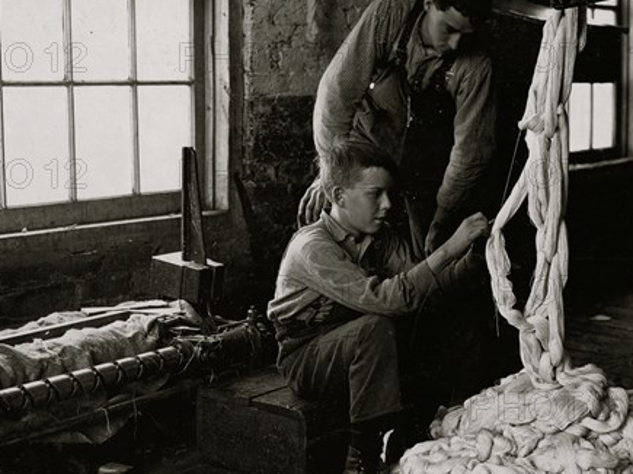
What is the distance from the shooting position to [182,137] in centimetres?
478

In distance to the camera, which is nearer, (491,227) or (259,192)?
(491,227)

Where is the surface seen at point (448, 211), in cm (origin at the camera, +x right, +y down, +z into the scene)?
(58, -11, 427)

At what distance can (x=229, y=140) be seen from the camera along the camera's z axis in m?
4.85

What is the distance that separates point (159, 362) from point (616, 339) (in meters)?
3.26

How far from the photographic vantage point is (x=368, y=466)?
346 centimetres

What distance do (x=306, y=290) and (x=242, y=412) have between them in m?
0.56

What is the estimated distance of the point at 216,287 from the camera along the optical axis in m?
4.02

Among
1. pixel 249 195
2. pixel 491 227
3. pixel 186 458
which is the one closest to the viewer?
pixel 491 227

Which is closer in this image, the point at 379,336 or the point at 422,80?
the point at 379,336

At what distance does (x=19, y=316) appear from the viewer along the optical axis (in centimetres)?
406

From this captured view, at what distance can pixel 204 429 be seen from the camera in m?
3.93

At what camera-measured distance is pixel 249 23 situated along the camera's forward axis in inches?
191

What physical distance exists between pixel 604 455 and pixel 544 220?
0.83 metres

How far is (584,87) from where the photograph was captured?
7.71 metres

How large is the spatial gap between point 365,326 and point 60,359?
1.12 m

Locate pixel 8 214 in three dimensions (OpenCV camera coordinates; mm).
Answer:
(-1285, -94, 4061)

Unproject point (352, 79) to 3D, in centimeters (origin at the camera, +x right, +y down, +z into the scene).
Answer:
(16, -69, 422)

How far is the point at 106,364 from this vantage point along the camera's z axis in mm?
3571

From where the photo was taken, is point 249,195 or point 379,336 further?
point 249,195

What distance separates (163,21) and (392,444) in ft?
7.42

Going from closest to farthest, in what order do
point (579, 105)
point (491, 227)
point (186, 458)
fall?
1. point (491, 227)
2. point (186, 458)
3. point (579, 105)

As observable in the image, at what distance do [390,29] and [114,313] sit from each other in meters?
1.68
